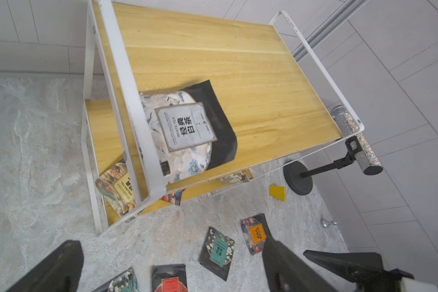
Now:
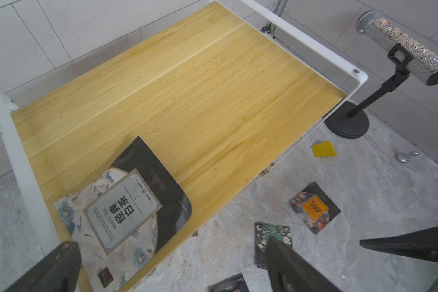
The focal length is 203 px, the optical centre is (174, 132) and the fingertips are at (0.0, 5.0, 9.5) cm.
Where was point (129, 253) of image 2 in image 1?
[186, 160]
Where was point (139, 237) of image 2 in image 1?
[196, 153]
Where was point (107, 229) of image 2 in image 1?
[172, 133]
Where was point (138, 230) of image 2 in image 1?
[195, 147]
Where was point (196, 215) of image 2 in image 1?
[238, 158]
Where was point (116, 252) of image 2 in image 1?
[177, 154]
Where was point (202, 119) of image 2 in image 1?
[251, 98]
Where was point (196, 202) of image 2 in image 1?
[238, 152]
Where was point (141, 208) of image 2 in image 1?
[200, 133]
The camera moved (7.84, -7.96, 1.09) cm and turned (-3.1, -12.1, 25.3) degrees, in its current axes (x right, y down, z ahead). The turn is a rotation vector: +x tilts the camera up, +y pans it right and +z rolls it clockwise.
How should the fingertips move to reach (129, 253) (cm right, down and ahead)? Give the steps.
In image 1: (186, 160)
Lens distortion: small
Without the rotation = (186, 160) rotated by (3.1, 12.1, -25.3) degrees = (238, 132)
Disparity in y = 132 - 253 = -121 px
Pixels from centre = 132 - 132 = 0 px
Depth = (focal length · move down - pixels from centre · move ahead) / disparity = (203 · (-7.96) - 0 · 1.09) / (-121) = (-1615.88 - 0) / (-121) = -1615.88 / (-121) = 13.4 cm
Right of the camera ≈ -2.9 cm
Down from the camera ≈ 7.4 cm
Offset = (right, down, depth) - fingertips = (-2.9, 7.4, 13.4) - (0.0, 5.0, 9.5) = (-2.9, 2.4, 3.9) cm
Would closing now pinch that exact spot? no
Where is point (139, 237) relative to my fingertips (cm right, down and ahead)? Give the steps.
In image 1: (196, 153)
Lens distortion: small
Without the rotation = (196, 153) rotated by (3.1, 12.1, -25.3) degrees = (244, 121)
Disparity in y = 121 - 237 = -116 px
Pixels from centre = 121 - 132 = -11 px
Depth = (focal length · move down - pixels from centre · move ahead) / disparity = (203 · (-7.96) - (-11) · 1.09) / (-116) = (-1615.88 - (-11.99)) / (-116) = -1603.89 / (-116) = 13.8 cm
Right of the camera ≈ -2.3 cm
Down from the camera ≈ 6.7 cm
Offset = (right, down, depth) - fingertips = (-2.3, 6.7, 13.8) - (0.0, 5.0, 9.5) = (-2.3, 1.7, 4.3) cm
Would closing now pinch that exact spot? no
